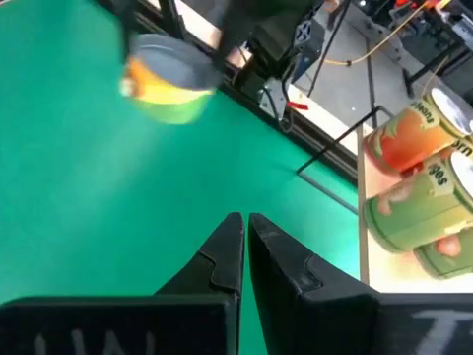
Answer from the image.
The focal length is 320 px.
To pick up the orange can near column 424, row 129, how wide is it across?
a) 6.2 cm
b) 11.3 cm
a
Identify whichever of the green-and-yellow can near column 168, row 84 and the orange can near column 424, row 129 lies farther from the camera.
a) the orange can
b) the green-and-yellow can
a
How far are the green-and-yellow can near column 168, row 84 and the orange can near column 424, row 129 from each other?
a) 20.5 cm
b) 46.8 cm
c) 31.0 cm
d) 70.6 cm
c
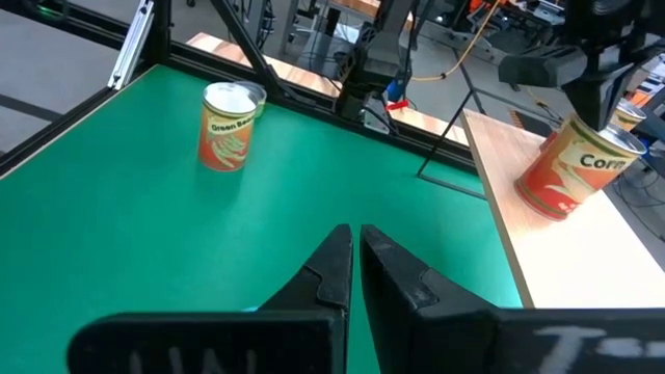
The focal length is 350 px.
To pick up the can near column 230, row 107, how wide is it across?
a) 2.8 cm
b) 6.0 cm
b
